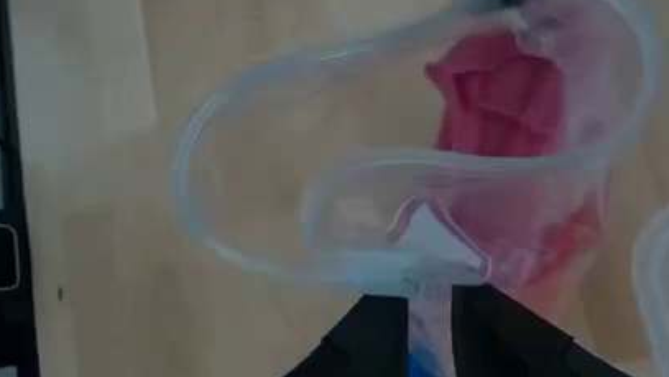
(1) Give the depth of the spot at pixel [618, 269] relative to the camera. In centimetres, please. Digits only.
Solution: 22.8
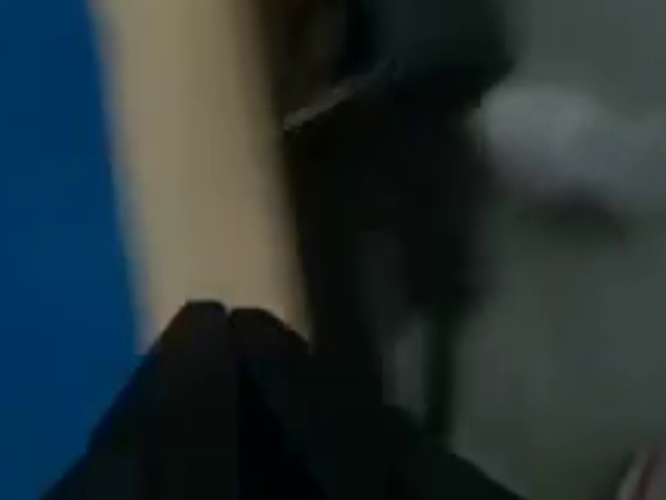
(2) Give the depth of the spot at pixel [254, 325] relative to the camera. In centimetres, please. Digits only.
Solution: 10.2
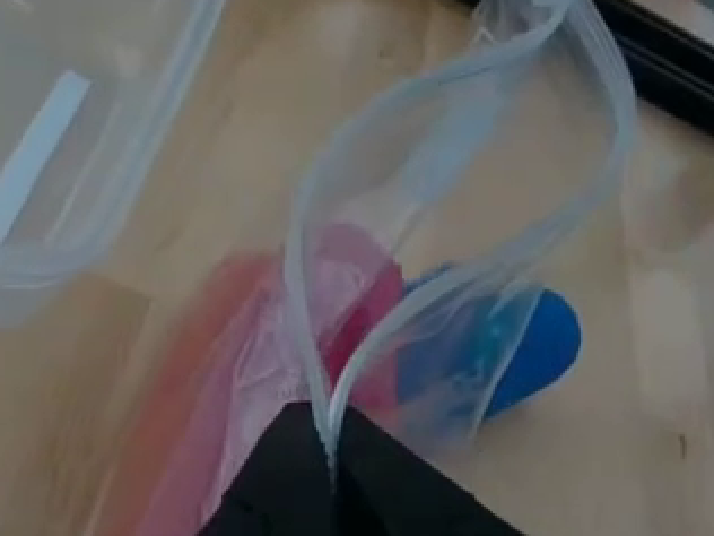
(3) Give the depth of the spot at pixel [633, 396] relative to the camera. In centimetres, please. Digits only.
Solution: 34.0
